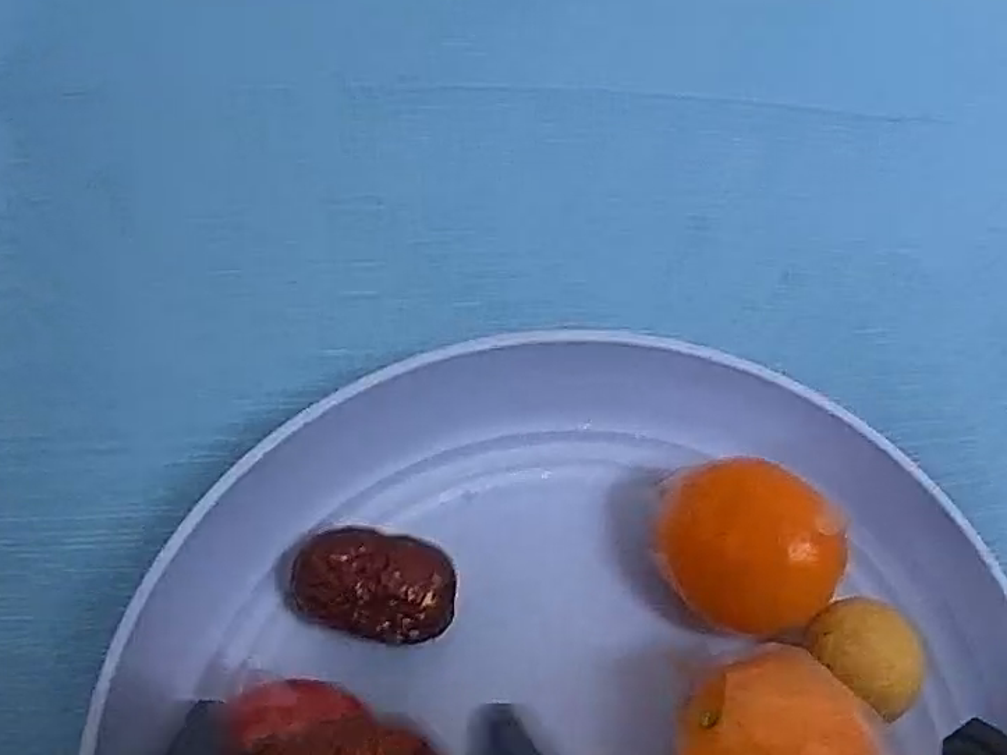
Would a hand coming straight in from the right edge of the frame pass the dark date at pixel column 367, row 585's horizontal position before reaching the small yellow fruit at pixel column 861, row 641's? no
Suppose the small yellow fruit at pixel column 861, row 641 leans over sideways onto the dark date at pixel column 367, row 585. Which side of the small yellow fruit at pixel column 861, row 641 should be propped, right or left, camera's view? left
